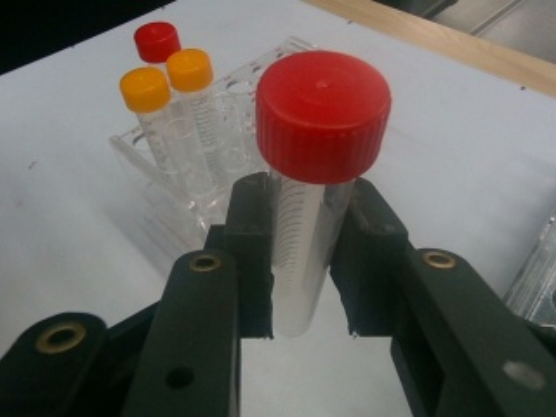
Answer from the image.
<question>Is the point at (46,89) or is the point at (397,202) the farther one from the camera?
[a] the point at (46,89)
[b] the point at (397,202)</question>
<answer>a</answer>
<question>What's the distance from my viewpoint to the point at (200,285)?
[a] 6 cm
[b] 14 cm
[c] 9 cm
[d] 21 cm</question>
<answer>a</answer>
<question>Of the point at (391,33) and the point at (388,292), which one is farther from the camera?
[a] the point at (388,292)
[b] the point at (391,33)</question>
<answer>b</answer>
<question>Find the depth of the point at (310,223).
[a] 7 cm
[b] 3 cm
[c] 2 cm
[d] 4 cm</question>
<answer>a</answer>
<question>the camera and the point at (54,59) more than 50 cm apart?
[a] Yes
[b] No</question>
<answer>b</answer>
